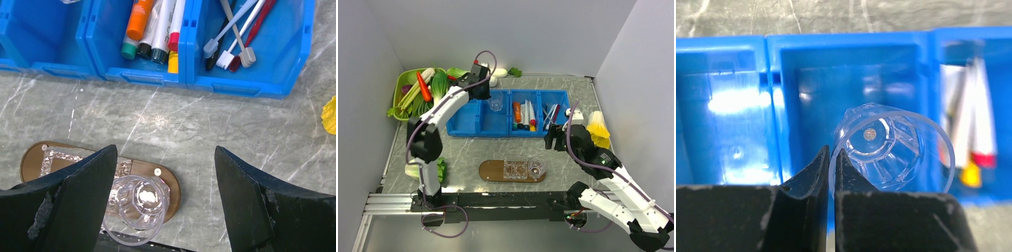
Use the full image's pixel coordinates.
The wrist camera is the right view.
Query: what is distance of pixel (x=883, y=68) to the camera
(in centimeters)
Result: 29 centimeters
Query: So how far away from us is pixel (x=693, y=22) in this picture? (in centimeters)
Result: 26 centimeters
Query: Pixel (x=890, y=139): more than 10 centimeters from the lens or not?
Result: yes
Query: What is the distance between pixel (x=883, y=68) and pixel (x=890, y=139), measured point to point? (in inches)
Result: 5 inches
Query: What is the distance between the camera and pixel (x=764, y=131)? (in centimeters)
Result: 29 centimeters
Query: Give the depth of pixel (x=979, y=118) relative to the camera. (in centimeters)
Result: 29 centimeters
